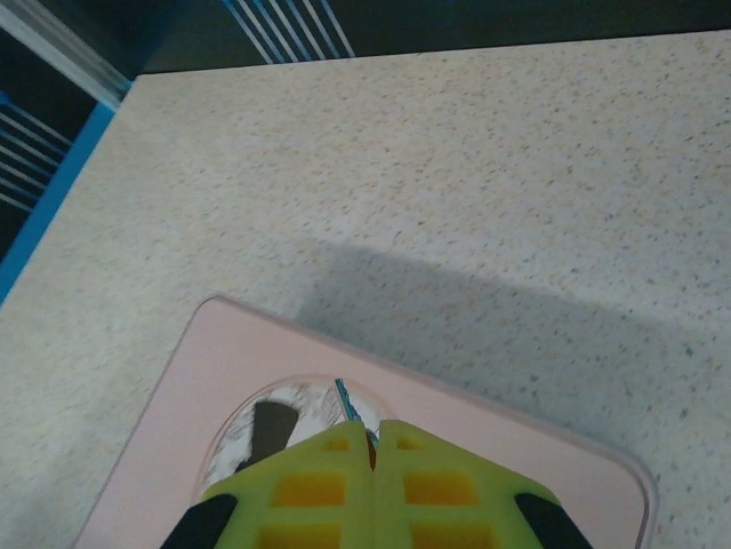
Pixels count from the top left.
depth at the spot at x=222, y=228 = 41.9 centimeters.
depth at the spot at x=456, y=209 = 32.0 centimeters.
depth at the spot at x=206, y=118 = 50.5 centimeters.
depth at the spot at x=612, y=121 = 29.6 centimeters.
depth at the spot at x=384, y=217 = 34.5 centimeters.
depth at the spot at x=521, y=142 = 31.9 centimeters.
